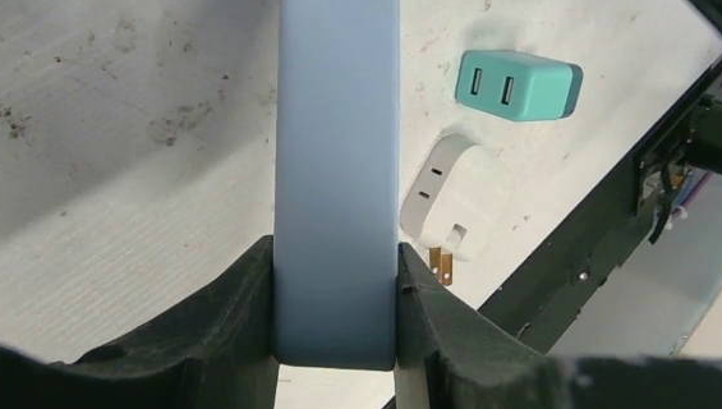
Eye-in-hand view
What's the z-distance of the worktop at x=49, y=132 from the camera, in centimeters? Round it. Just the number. 15
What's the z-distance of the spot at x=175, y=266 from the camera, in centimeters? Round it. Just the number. 20
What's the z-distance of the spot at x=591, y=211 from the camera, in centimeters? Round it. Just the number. 44
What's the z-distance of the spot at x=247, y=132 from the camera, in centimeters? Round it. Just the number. 20
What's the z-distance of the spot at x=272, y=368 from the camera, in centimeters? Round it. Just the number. 13
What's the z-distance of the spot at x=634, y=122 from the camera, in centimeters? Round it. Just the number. 43
